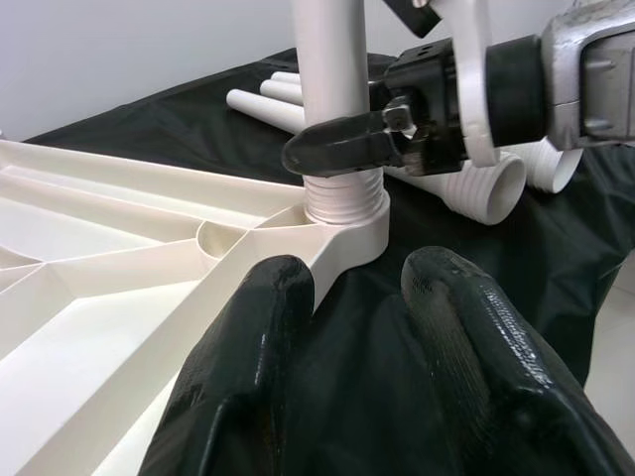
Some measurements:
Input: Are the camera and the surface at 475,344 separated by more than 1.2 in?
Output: Yes
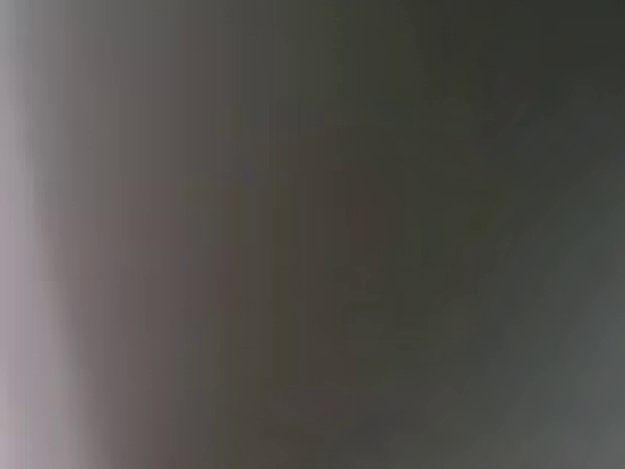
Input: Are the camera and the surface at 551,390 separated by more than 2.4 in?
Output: No
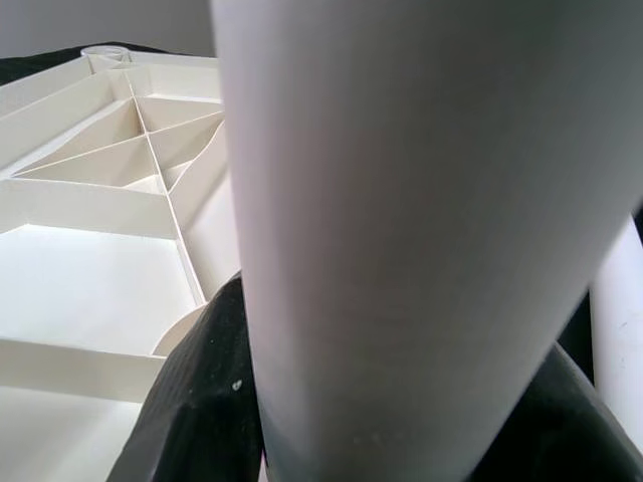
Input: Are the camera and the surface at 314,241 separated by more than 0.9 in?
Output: Yes
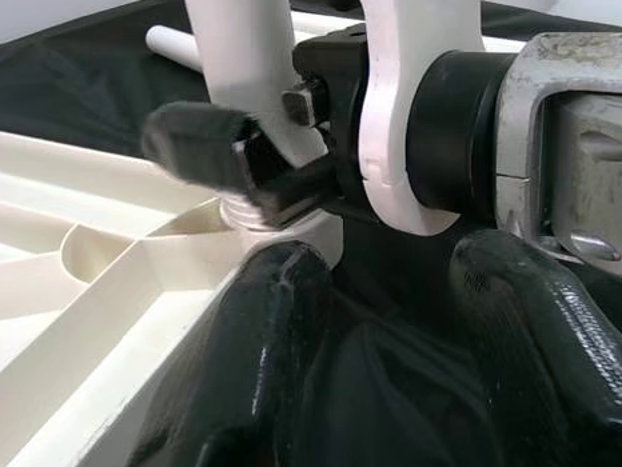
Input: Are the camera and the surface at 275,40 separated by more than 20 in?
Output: No
